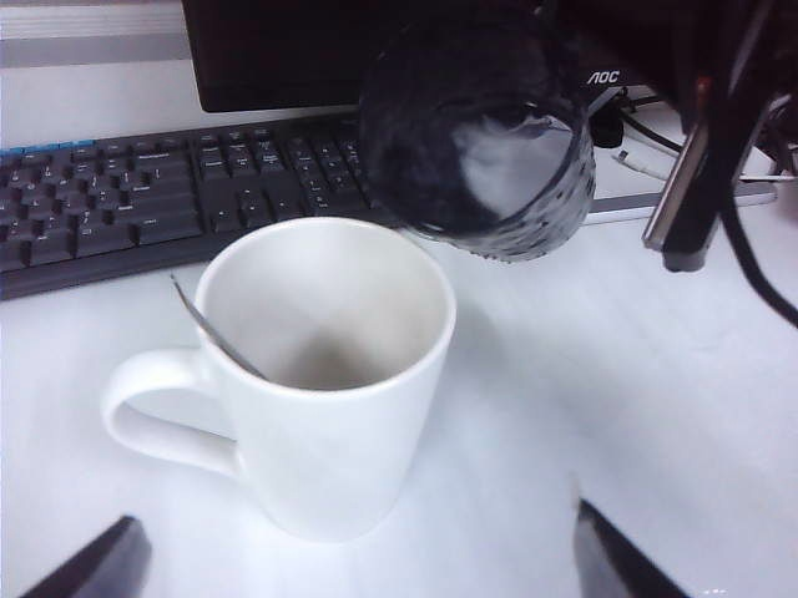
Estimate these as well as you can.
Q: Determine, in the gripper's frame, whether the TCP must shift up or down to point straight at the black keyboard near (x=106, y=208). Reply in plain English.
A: For pointing at the black keyboard near (x=106, y=208), the required vertical shift in the gripper's frame is down.
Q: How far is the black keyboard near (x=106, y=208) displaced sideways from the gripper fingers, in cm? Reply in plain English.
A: The lateral shift required before the jaws line up with the black keyboard is 18.2 cm left.
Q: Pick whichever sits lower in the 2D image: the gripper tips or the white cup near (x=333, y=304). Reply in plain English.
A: In the 2D image, the gripper tips appear lower than the white cup near (x=333, y=304).
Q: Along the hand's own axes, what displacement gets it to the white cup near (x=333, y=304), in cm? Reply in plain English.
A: The fingertips will meet the white cup near (x=333, y=304) after a gripper-frame move of 2.5 cm left, 3.9 cm down and 14.4 cm forward.
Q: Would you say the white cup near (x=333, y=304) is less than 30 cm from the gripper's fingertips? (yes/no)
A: Yes
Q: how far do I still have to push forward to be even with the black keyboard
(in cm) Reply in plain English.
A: The forward offset of the black keyboard from the gripper's fingertips along the gripper's pointing direction is 27.2 cm.
